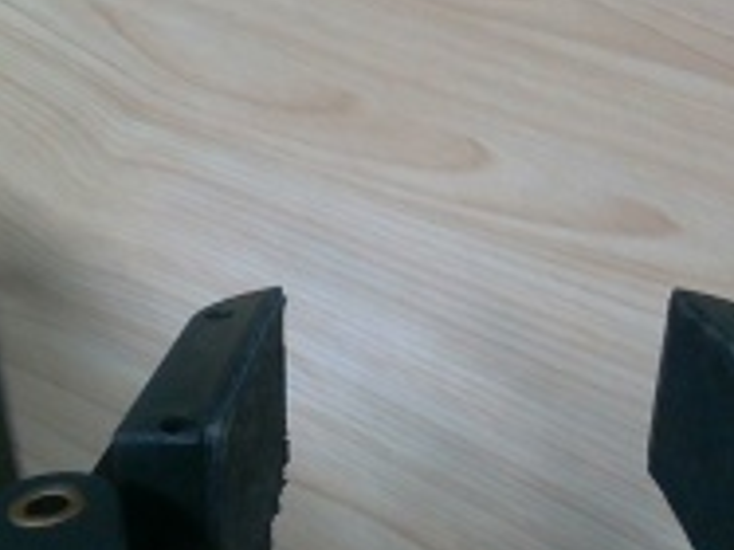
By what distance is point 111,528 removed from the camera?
0.07 meters

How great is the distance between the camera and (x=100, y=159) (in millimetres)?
237

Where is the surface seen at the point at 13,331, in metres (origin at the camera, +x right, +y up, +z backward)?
(-0.085, -0.014, -0.208)

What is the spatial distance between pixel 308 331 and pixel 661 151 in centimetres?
10.1

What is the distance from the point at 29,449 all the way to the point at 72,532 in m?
0.13

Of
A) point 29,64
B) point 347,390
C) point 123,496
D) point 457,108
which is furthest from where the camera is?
point 29,64

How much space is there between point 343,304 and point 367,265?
0.040 ft

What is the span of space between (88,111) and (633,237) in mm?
155

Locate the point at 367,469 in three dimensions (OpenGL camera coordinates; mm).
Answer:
(0, -41, -178)

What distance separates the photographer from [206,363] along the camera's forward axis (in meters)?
0.09

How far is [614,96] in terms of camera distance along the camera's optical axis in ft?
0.75

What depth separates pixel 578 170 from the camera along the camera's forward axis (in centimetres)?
21.7

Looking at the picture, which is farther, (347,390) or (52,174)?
(52,174)

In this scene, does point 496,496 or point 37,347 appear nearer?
point 496,496

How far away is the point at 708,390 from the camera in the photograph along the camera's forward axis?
0.09 meters

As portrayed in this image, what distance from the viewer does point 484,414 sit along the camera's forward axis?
182mm

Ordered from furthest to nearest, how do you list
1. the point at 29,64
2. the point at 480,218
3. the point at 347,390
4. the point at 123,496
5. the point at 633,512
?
the point at 29,64, the point at 480,218, the point at 347,390, the point at 633,512, the point at 123,496

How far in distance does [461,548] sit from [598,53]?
0.14 m

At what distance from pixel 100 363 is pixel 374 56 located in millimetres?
116

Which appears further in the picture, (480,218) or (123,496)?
(480,218)

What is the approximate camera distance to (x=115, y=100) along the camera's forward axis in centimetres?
24.9

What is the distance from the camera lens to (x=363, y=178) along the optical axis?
0.22 m

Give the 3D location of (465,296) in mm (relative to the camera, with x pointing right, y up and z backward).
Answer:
(23, -5, -199)
